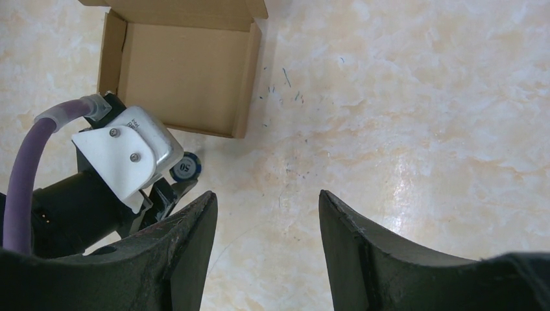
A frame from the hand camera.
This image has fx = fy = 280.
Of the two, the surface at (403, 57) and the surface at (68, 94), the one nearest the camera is the surface at (403, 57).
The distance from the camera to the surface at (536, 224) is 0.280 m.
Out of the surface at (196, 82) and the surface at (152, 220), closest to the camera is the surface at (152, 220).
